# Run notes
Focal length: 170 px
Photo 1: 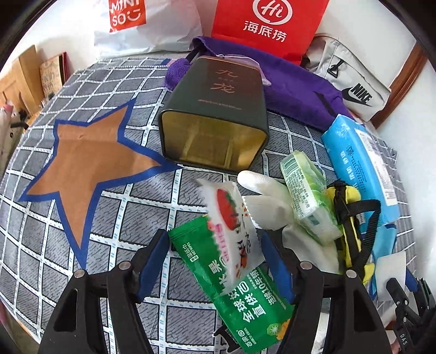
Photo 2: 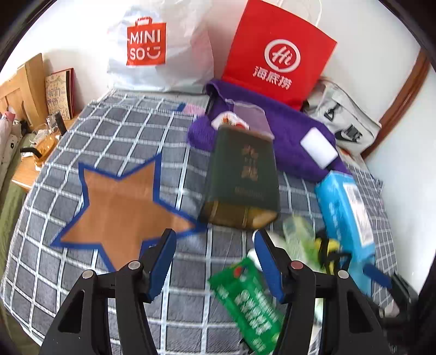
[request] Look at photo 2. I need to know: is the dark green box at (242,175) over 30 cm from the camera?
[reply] No.
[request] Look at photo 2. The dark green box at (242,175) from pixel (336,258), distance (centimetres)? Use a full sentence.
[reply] Measured in 3D, the distance from the dark green box at (242,175) to pixel (336,258) is 15 cm.
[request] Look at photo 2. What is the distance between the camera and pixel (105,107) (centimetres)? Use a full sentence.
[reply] The picture puts pixel (105,107) at a depth of 25 cm.
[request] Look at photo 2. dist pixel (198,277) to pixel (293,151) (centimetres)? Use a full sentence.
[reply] In the real scene, pixel (198,277) and pixel (293,151) are separated by 29 cm, point to point.
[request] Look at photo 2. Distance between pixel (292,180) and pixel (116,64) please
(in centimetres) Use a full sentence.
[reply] Pixel (292,180) and pixel (116,64) are 43 cm apart.
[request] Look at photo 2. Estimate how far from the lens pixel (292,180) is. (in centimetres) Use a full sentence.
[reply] From where the picture was taken, pixel (292,180) is about 27 cm away.
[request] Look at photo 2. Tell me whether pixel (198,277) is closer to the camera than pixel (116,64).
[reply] Yes.
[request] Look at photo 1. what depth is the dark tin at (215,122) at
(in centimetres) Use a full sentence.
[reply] The dark tin at (215,122) lies at roughly 10 cm from the camera.
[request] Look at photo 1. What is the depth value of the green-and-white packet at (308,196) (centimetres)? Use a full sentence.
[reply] The range from the camera to the green-and-white packet at (308,196) is 10 cm.
